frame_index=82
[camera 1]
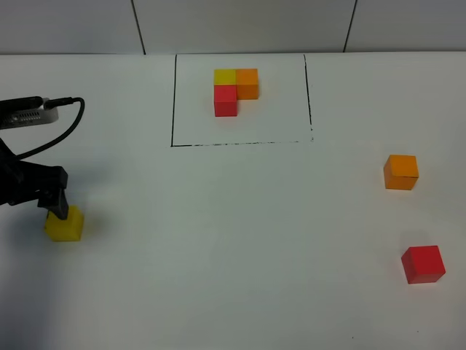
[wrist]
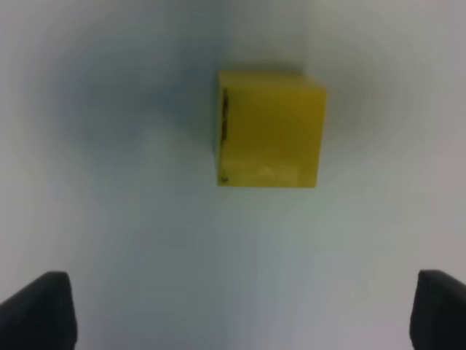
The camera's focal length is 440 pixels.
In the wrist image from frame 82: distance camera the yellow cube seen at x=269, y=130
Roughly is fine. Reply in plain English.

Looks like 164 millimetres.

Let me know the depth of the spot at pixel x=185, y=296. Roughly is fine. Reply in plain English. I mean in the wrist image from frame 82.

Approximately 224 millimetres.

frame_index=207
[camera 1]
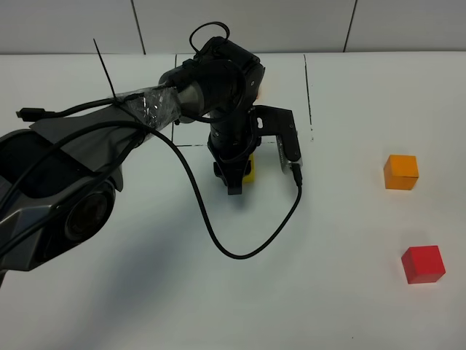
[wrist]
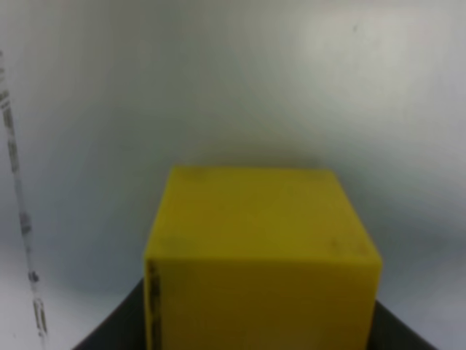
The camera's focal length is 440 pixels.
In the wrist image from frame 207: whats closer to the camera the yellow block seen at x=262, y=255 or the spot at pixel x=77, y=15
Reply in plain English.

The yellow block seen at x=262, y=255 is nearer.

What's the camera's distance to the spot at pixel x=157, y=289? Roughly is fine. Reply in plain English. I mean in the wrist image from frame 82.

221 millimetres, roughly.

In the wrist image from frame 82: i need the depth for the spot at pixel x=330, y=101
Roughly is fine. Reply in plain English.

The depth is 197 millimetres.

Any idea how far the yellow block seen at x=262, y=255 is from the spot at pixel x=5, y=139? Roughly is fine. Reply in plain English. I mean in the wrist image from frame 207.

Roughly 81 millimetres in a straight line.

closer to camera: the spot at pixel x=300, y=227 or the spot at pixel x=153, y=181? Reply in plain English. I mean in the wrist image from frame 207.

The spot at pixel x=300, y=227 is the nearer one.

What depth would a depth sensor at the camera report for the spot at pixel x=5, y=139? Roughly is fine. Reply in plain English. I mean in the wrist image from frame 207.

118 millimetres, roughly.

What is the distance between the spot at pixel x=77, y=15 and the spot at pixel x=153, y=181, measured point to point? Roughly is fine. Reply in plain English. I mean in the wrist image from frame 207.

It comes to 45 millimetres.

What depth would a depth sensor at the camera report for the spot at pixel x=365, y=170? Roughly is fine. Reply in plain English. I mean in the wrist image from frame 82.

209 millimetres from the camera.

